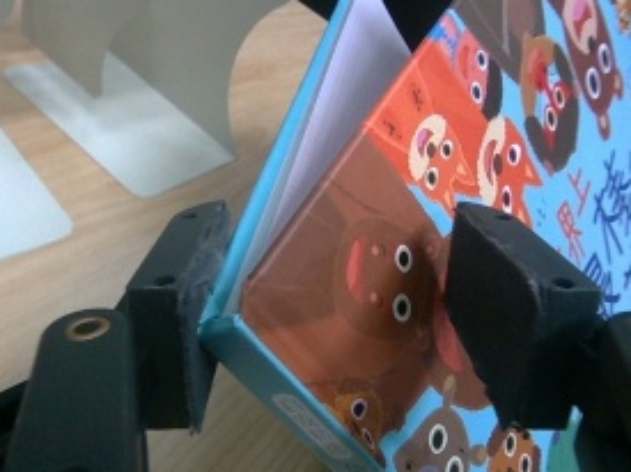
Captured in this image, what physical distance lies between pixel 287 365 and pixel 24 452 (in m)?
0.056

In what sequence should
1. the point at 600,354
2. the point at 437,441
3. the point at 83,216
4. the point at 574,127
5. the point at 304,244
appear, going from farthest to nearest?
the point at 83,216 > the point at 574,127 > the point at 437,441 > the point at 304,244 > the point at 600,354

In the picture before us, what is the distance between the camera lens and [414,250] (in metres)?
0.122

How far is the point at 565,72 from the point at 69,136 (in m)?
0.260

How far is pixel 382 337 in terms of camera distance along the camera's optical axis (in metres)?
0.118

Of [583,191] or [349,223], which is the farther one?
[583,191]

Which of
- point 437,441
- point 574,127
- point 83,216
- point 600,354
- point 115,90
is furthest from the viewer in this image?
point 115,90

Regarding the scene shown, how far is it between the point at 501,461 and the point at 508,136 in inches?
3.85

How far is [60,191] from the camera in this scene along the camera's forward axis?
0.847ft

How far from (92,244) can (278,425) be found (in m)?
0.126

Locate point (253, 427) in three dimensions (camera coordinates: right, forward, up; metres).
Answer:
(-0.027, 0.214, -0.082)

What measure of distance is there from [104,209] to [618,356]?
25.0cm

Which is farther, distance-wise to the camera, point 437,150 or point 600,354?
point 437,150

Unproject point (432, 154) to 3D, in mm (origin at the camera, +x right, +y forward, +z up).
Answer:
(31, 136, 22)

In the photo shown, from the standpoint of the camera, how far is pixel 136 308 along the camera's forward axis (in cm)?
7.3

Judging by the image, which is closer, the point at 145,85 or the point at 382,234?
the point at 382,234

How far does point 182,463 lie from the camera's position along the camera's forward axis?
0.628 feet

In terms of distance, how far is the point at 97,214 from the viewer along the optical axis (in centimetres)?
25.8

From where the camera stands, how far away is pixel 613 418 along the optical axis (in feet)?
0.229

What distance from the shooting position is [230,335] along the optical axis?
80 millimetres

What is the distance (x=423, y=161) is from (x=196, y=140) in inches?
9.22

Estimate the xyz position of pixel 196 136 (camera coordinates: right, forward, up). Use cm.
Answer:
(-8.2, 33.9, 6.9)

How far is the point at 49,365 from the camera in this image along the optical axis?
0.061 metres
